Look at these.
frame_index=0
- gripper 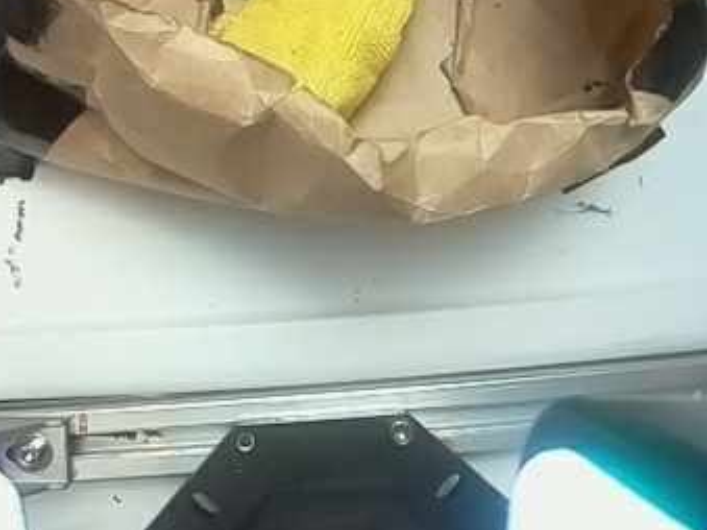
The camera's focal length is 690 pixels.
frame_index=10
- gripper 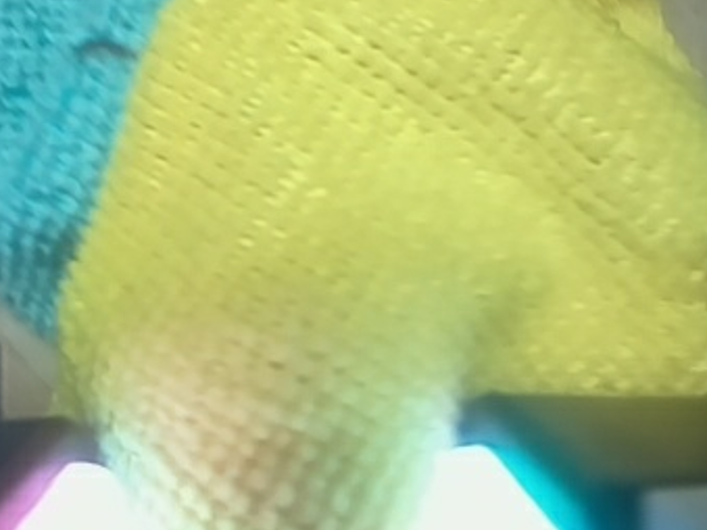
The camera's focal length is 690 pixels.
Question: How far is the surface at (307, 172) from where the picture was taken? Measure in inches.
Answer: About 2.6 inches.

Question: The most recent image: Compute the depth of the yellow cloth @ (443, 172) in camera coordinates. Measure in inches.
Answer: It's roughly 2.7 inches from the lens.

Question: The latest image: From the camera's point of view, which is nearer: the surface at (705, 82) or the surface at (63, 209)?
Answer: The surface at (63, 209), I think.

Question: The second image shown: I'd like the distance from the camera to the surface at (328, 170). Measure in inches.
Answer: 2.6 inches from the camera.

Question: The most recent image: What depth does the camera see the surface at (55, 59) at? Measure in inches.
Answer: Estimated at 2.7 inches.

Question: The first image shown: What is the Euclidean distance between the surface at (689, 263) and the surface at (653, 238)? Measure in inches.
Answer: Straight line: 0.7 inches.

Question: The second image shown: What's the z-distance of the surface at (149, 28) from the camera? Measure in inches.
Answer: It's 2.6 inches away.

